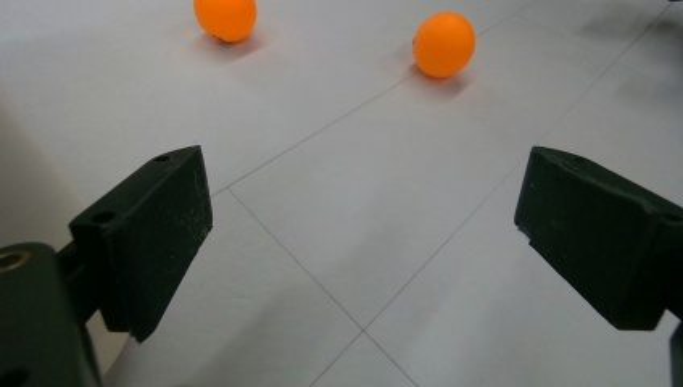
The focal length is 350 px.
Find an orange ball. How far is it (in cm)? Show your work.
Pixel: (445, 41)
Edge pixels: (414, 44), (474, 44)
Size in pixels = 474 - 414 = 60 px
True size: about 3.7 cm
Distance = focal length * true size / size in pixels = 350 * 3.7 / 60 = 21.6 cm
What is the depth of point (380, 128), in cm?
20.5
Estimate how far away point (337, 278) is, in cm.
14.5
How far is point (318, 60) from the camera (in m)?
0.239
